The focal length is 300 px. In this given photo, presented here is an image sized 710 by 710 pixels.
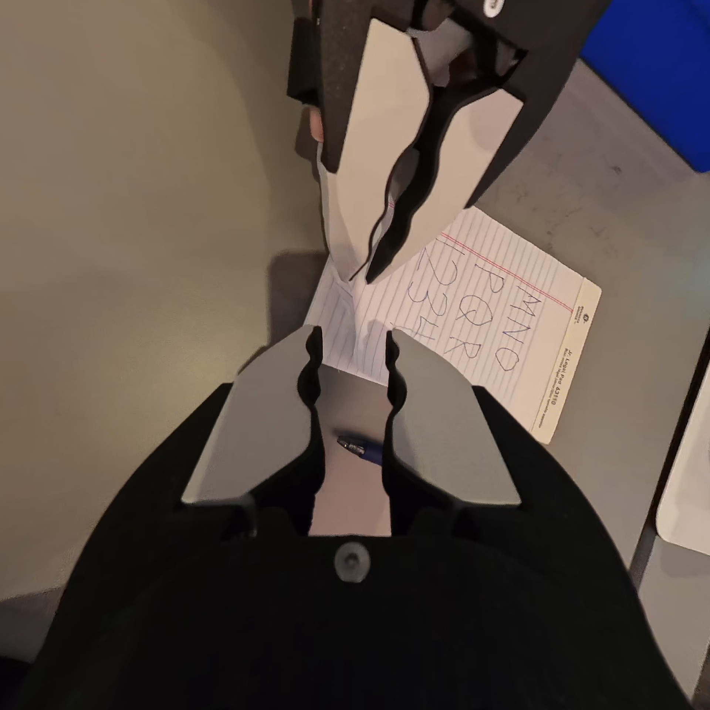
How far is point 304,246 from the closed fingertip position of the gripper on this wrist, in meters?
0.062

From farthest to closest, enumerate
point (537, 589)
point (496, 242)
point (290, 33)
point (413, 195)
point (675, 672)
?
1. point (675, 672)
2. point (496, 242)
3. point (290, 33)
4. point (413, 195)
5. point (537, 589)

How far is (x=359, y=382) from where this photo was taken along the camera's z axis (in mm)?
182

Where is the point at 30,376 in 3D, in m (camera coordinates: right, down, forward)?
(-0.147, 0.010, 0.135)

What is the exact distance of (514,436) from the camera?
7.6cm

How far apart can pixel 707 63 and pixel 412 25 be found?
241mm

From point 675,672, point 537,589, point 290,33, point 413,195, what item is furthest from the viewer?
point 675,672

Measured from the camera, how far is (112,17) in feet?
0.440

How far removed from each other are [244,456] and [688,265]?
0.391 metres

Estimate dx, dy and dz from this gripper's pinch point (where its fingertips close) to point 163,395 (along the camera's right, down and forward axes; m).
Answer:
(-0.097, 0.031, 0.009)

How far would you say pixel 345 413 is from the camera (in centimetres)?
18.1

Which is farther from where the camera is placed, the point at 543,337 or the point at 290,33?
the point at 543,337

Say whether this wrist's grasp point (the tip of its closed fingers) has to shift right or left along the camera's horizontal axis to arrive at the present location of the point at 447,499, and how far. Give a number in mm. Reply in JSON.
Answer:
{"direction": "right", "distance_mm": 20}

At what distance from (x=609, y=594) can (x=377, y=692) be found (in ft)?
0.135

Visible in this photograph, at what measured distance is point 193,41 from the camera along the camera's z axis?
144mm

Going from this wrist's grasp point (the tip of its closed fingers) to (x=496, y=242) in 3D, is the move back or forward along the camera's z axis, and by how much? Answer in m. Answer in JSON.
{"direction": "forward", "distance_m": 0.060}

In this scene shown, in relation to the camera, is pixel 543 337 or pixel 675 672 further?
pixel 675 672

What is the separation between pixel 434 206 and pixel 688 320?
0.304 m

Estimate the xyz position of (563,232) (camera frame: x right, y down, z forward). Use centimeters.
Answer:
(15.4, -9.0, 22.0)

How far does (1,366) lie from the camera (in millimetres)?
132

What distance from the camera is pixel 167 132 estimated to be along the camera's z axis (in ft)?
0.471

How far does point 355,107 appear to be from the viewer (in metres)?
0.097

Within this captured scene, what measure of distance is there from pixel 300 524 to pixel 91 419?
12.1 centimetres

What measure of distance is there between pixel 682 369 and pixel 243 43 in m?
0.415

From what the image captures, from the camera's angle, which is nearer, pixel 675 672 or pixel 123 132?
pixel 123 132

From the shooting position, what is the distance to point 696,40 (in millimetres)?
179

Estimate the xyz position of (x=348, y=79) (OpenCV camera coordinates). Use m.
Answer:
(-0.002, -0.084, 0.091)
